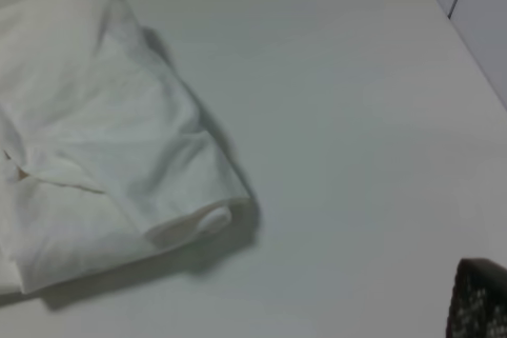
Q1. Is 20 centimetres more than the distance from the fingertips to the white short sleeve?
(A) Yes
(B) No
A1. (B)

